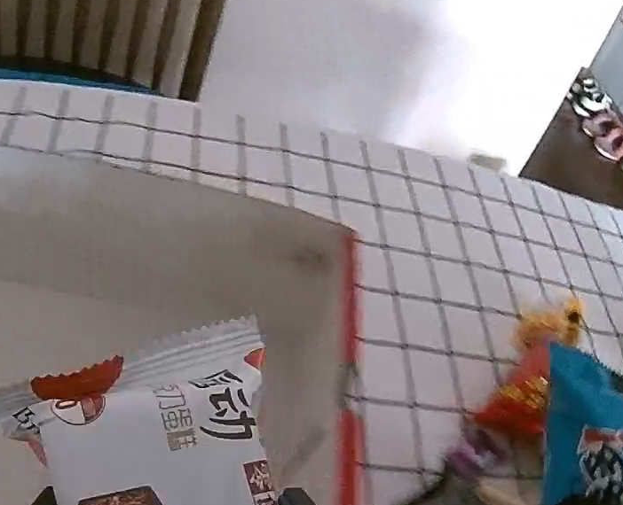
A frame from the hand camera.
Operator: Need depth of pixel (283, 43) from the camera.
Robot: 46.8 inches.
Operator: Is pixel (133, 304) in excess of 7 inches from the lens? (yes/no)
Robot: Yes.
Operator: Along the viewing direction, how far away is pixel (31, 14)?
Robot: 40.4 inches.
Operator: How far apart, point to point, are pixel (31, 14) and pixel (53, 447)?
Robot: 43.5 inches.
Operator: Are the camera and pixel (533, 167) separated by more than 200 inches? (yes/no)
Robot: No.
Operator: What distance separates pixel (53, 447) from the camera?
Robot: 4.4 inches.
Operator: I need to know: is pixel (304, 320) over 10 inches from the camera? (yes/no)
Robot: Yes.
